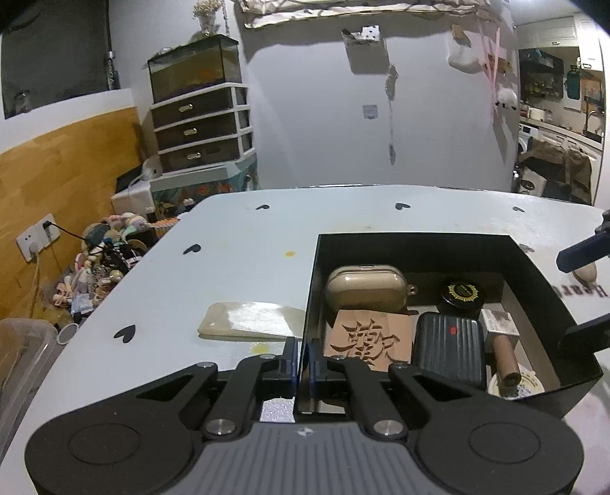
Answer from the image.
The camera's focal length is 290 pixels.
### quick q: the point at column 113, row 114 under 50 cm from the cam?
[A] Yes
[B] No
[B]

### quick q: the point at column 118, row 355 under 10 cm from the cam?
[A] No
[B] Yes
[A]

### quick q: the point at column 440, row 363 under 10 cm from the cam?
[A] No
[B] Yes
[A]

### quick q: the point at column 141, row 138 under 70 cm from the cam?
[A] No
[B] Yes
[A]

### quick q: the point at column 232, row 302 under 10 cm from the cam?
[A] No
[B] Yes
[A]

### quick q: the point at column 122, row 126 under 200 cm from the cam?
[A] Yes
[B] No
[A]

